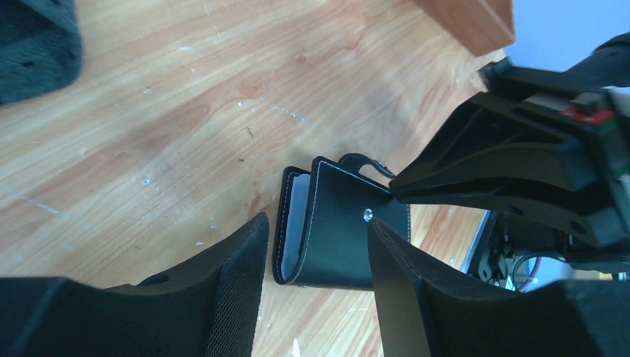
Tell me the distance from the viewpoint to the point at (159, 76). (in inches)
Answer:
approx. 6.3 inches
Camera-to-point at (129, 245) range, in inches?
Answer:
approx. 5.7 inches
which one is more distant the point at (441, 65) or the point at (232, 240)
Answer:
the point at (441, 65)
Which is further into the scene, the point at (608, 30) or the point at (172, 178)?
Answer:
the point at (608, 30)
